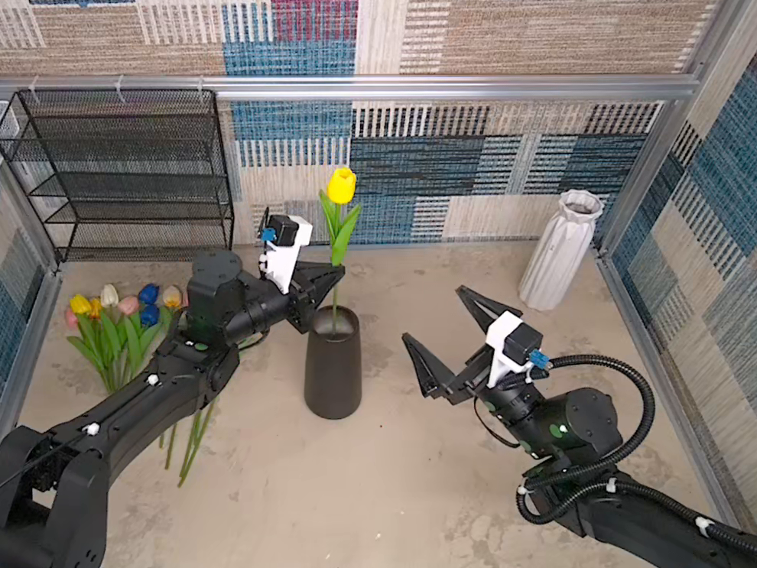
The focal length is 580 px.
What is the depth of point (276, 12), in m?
0.894
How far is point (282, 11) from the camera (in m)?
0.891
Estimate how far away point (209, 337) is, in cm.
69.1
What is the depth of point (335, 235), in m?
0.747
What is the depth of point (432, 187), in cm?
118.0
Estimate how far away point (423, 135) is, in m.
1.090
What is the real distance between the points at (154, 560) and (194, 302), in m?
0.425
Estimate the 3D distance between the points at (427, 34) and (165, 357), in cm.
66.9
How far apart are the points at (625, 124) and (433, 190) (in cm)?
36.5
